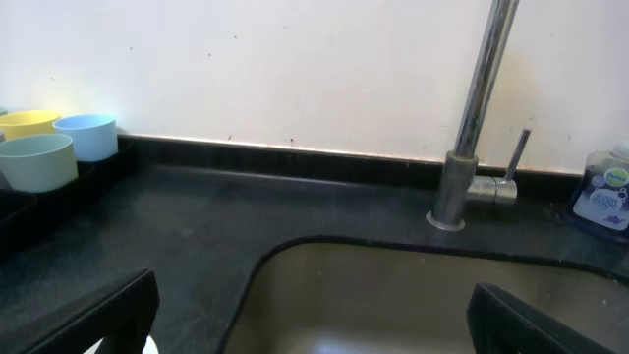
When you look at this picture and think about how far things are from the camera, which would you say is nearer, the surface at x=369, y=61 or the tap @ x=472, y=128? Return JSON. -> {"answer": "tap @ x=472, y=128"}
Looking at this photo, what's the depth of the soap bottle @ x=600, y=192, in millimetres? A rough figure will do. Return JSON. -> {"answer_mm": 398}
As seen in the photo, which lies farther from the camera: the surface at x=245, y=25 or the surface at x=181, y=138? Return JSON. -> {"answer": "surface at x=181, y=138"}
From where this photo was taken, how far away is the surface at x=321, y=60, in millimetres? A rough figure will do. Return JSON. -> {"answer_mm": 440}
What's the range from the camera to the surface at x=321, y=274, in millimetres? A rough figure will do. Return JSON. -> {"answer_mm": 380}
